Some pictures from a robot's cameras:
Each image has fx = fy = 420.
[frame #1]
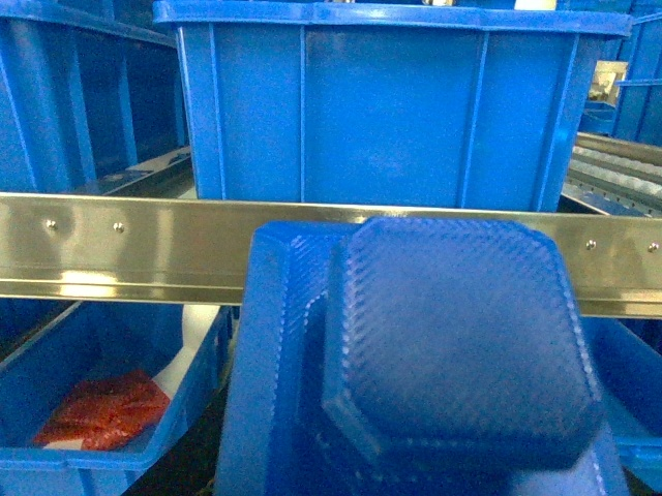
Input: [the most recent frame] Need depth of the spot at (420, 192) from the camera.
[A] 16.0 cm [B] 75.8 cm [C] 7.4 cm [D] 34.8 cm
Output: [D] 34.8 cm
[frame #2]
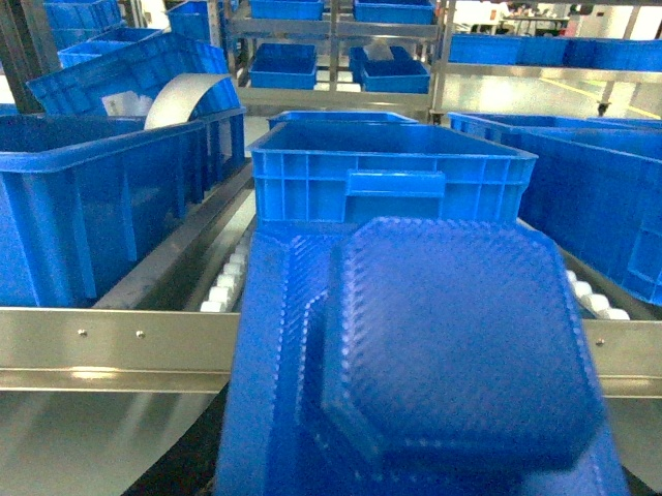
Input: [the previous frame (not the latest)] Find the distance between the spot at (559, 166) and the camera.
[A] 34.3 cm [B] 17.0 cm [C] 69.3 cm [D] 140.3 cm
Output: [A] 34.3 cm
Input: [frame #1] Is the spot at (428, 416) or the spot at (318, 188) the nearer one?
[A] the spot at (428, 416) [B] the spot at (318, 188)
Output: [A] the spot at (428, 416)
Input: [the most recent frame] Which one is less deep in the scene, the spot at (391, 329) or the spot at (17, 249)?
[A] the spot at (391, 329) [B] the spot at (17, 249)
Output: [A] the spot at (391, 329)
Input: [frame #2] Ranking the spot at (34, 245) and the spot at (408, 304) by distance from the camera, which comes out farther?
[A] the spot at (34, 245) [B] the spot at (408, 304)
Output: [A] the spot at (34, 245)
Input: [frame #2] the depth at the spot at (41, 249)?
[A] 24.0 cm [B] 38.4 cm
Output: [B] 38.4 cm
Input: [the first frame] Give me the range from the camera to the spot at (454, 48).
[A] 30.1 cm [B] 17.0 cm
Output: [A] 30.1 cm
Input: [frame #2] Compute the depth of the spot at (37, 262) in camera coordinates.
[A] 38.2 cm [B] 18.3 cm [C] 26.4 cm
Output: [A] 38.2 cm
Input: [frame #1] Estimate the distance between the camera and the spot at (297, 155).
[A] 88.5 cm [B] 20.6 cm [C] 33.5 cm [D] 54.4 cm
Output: [C] 33.5 cm
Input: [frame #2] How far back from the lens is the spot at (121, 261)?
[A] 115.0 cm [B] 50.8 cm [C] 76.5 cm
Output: [B] 50.8 cm
